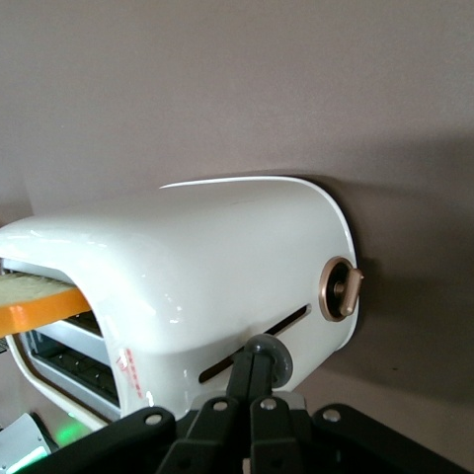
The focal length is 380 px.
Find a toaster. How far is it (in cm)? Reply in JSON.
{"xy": [186, 269], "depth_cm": 16.0}
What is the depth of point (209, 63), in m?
0.30
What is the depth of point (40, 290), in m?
0.19
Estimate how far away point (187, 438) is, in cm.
9.1
